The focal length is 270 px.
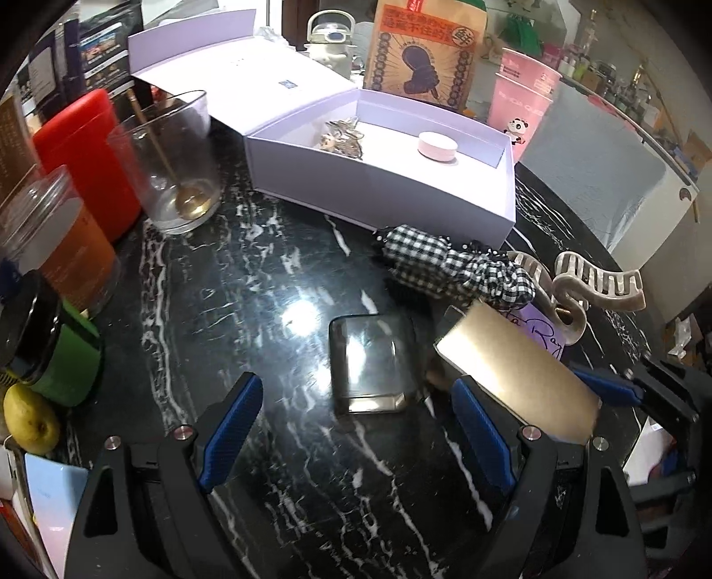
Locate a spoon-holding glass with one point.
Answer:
(171, 161)

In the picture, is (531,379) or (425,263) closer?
(531,379)

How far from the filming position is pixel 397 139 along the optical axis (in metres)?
0.32

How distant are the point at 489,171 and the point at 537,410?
1.018 feet

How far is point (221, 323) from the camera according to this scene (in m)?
0.16

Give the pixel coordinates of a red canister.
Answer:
(84, 151)

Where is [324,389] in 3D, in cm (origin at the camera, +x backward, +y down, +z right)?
(-14.6, 4.9, -1.7)

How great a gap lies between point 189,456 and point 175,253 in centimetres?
18.6

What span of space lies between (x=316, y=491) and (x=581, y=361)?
220 mm

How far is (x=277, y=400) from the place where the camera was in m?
0.14

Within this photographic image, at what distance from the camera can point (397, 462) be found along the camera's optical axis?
127 millimetres

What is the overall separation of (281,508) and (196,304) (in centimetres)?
14.0

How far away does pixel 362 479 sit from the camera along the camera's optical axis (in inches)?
4.75

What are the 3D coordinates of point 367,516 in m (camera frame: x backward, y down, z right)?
(-0.109, 0.111, 0.006)

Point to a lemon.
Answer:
(29, 419)

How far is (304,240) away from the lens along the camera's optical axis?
205 millimetres

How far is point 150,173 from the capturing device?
0.461 feet

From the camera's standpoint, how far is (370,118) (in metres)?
0.33

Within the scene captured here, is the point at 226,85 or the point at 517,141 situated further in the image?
the point at 517,141
